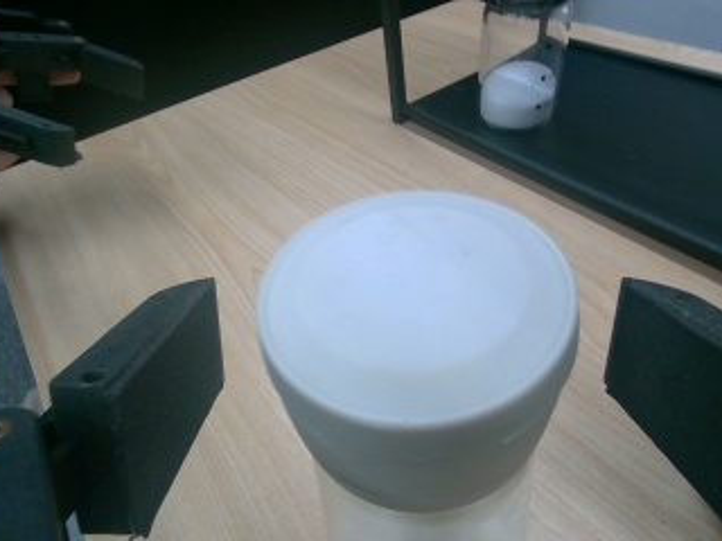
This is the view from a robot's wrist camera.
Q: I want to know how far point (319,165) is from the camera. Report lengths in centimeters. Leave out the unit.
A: 39.1
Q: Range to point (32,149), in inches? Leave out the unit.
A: 11.0
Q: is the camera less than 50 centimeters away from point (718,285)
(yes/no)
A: Yes
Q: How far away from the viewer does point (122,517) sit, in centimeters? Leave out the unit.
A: 6.6
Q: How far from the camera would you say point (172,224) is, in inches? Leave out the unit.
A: 13.7
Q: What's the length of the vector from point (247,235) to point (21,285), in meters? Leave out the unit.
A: 0.148
